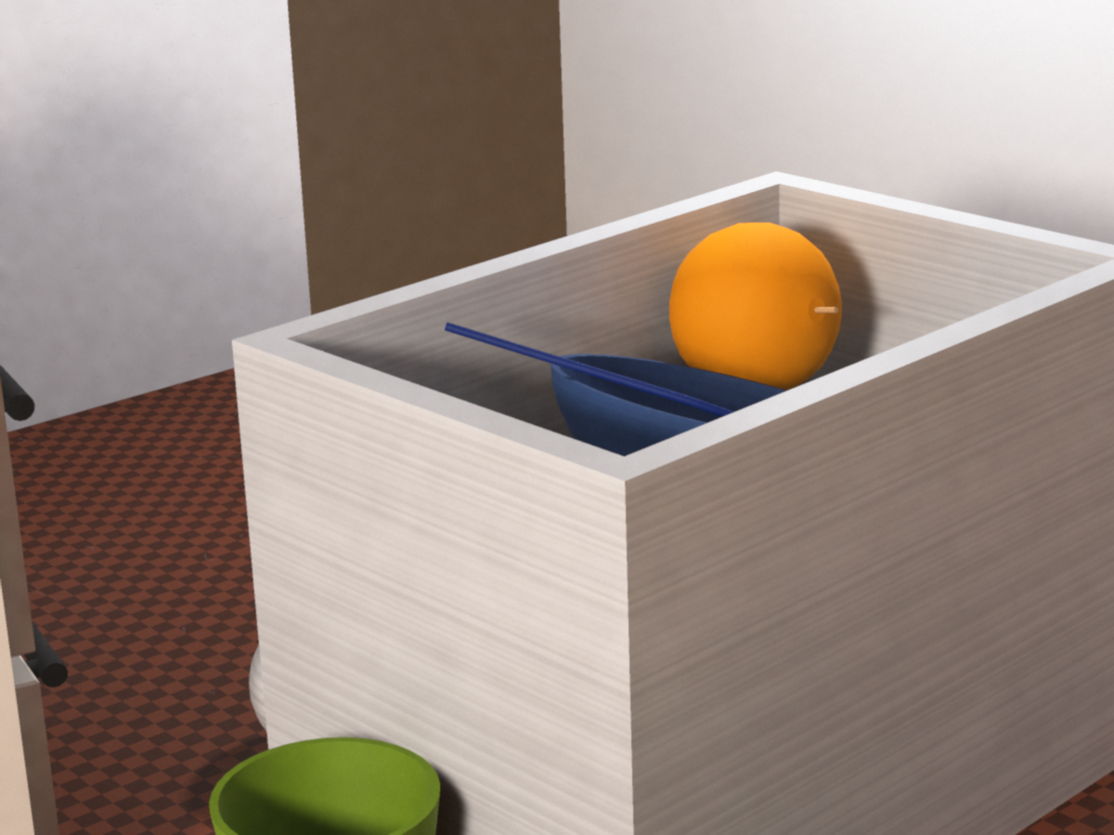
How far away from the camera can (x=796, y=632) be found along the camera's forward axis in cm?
77.6

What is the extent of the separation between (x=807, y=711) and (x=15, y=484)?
63.6 centimetres

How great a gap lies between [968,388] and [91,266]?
0.71 meters

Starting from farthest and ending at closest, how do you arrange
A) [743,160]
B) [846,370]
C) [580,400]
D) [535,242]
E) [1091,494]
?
[535,242], [743,160], [1091,494], [580,400], [846,370]

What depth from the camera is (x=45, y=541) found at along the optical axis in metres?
1.21

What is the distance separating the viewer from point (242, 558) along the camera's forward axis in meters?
1.19

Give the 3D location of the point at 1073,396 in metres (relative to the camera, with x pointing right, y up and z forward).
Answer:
(0.195, 0.008, 0.863)

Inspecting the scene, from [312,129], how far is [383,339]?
99.90 inches

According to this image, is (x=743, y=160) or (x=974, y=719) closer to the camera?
(x=974, y=719)

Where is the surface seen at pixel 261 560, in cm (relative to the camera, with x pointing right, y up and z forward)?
(-11.1, -5.4, 85.8)

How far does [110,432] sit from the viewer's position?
1360mm

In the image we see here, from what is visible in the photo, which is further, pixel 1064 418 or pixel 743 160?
pixel 743 160

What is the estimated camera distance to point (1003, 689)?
878 millimetres

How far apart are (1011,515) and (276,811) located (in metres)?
0.29

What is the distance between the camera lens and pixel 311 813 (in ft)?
2.73

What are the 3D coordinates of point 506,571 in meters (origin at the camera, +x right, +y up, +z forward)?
(-0.017, -0.051, 0.751)

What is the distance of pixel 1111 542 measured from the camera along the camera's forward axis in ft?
2.98

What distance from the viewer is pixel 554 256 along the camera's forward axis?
36.12 inches

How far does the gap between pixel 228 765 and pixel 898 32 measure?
624mm

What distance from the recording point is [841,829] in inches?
32.43

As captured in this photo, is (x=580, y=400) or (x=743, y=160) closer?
(x=580, y=400)

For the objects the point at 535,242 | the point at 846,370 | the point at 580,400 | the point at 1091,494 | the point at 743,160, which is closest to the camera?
the point at 846,370

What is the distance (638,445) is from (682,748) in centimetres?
12.4
